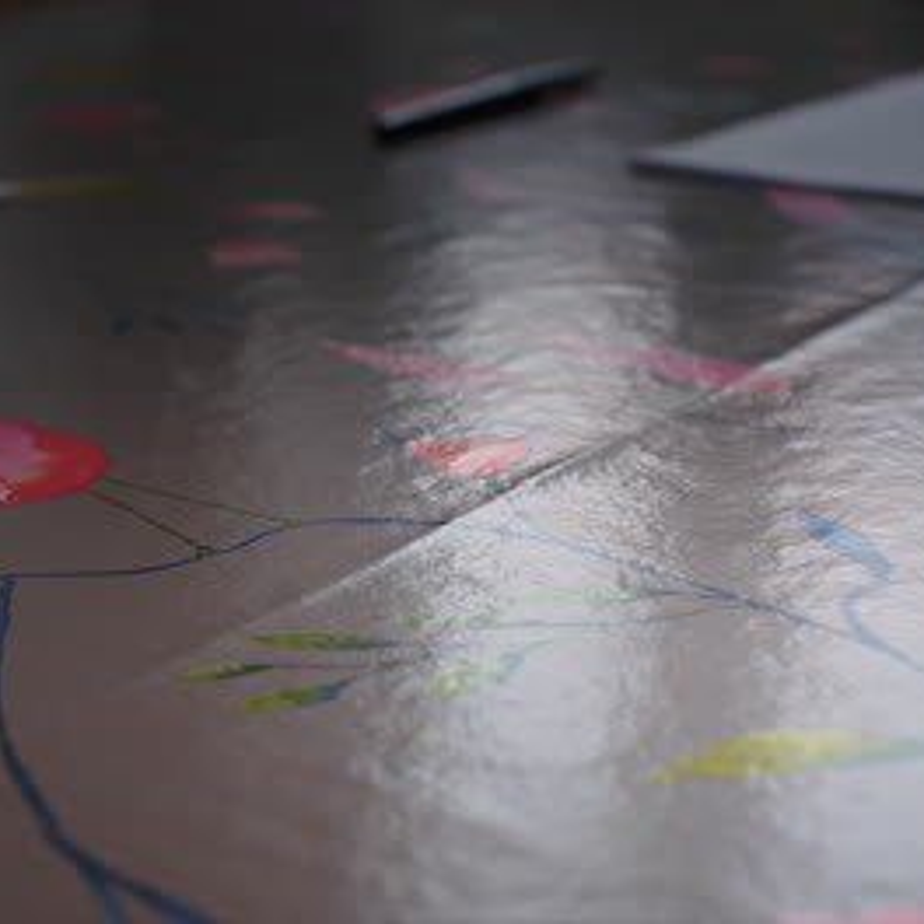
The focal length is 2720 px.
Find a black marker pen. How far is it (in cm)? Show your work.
Location: (481, 96)
Opposite edges: (372, 124), (596, 64)
Size in the image = sqrt((596 - 372)**2 + (124 - 64)**2) = 232 px
Actual size ~ 11.5 cm
Depth = focal length * actual size / size in the image = 2720 * 11.5 / 232 = 134.8 cm
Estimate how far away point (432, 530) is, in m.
0.79
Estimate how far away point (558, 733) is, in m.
0.70
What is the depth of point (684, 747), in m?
0.69
